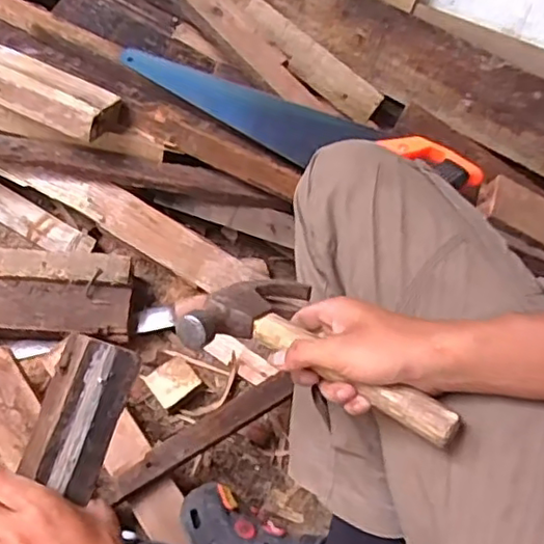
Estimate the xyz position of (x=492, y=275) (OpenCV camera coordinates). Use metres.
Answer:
(0.170, 0.002, 0.517)

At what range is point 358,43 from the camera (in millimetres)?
818

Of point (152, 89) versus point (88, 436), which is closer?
point (88, 436)

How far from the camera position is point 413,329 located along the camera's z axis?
46.0 centimetres

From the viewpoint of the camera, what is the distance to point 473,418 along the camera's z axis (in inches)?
18.56

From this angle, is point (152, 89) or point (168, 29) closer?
point (152, 89)

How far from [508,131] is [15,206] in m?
0.638

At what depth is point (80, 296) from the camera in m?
0.779

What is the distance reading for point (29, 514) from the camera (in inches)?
16.98

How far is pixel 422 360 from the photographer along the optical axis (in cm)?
45.3

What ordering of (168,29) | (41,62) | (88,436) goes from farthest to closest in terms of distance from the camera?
(168,29), (41,62), (88,436)

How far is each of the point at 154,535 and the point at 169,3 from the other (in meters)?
0.661

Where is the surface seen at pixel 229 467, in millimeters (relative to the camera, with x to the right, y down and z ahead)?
(-53, 237, 786)

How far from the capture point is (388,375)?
46.1 centimetres

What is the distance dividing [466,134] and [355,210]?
33.8cm

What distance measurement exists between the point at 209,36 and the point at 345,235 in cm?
40.6

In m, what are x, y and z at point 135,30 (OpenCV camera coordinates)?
(-0.180, -0.316, 0.832)

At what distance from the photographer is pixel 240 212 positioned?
2.613 feet

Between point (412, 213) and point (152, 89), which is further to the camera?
point (152, 89)

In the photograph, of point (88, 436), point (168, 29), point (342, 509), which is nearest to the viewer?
point (88, 436)

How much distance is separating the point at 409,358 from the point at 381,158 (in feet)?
0.669

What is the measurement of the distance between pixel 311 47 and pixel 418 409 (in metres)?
0.514

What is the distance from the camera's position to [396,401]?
0.465m
